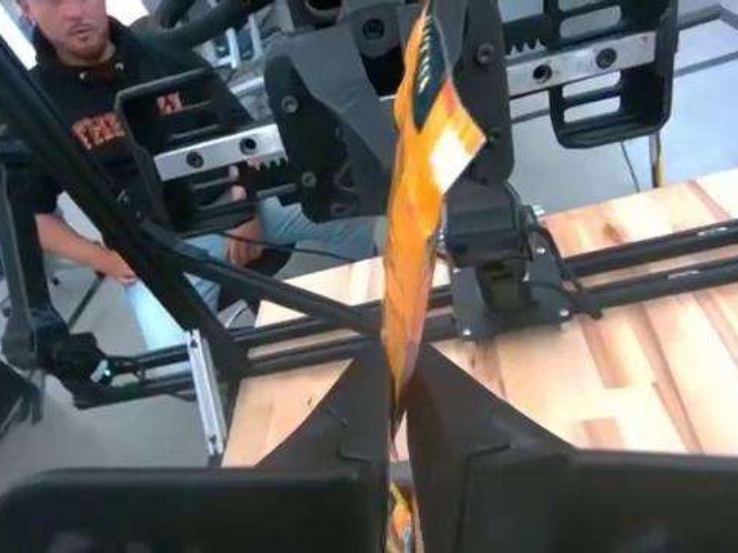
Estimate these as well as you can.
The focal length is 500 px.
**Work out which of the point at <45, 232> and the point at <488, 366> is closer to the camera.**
the point at <488, 366>

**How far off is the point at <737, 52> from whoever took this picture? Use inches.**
95.0 inches

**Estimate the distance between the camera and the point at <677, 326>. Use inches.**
20.4 inches

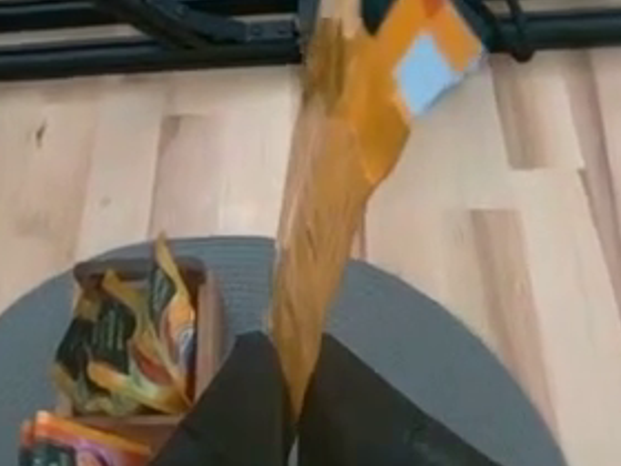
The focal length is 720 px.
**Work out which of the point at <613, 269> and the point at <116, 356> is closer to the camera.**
the point at <116, 356>

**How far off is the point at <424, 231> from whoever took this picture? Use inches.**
17.9 inches

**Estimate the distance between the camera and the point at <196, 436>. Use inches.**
2.7 inches

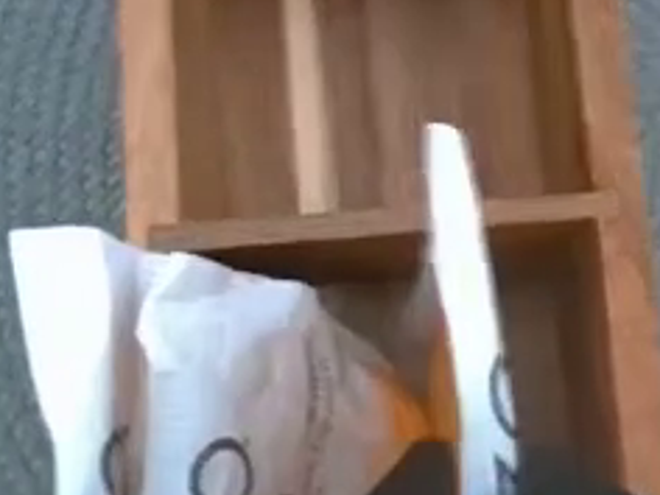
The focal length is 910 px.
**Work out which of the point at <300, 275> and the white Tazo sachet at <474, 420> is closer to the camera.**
the white Tazo sachet at <474, 420>

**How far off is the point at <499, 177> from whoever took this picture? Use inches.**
7.0 inches

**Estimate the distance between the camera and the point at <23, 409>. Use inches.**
7.2 inches

